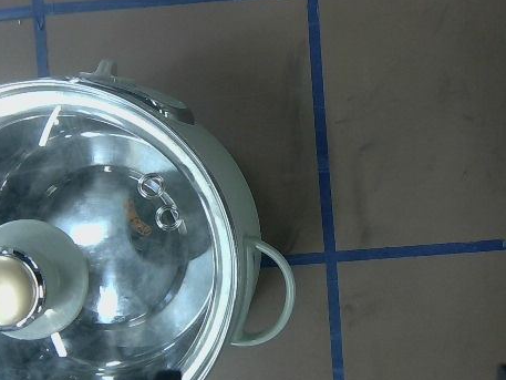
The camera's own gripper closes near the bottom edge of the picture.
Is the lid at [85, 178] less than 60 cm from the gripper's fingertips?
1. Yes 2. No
1
